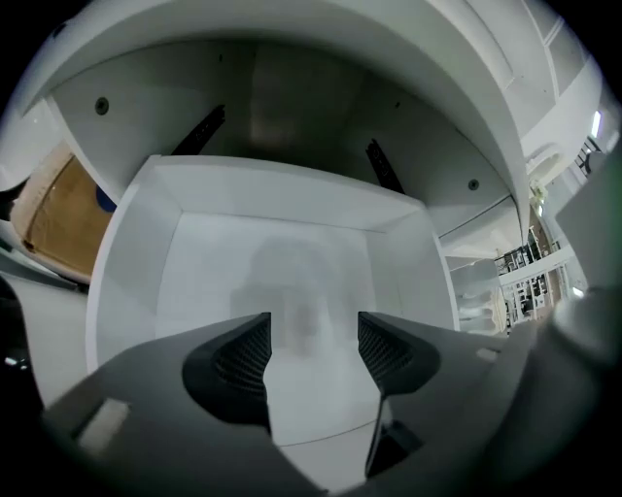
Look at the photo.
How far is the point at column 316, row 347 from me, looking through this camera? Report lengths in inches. ~5.7 in
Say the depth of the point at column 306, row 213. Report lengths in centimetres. ~17.1 cm
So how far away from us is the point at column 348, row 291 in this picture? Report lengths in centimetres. ~17.7 cm
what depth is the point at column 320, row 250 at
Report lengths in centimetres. ~18.0 cm
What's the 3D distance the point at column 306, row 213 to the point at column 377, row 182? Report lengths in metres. ~0.191 m
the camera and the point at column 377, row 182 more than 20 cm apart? Yes
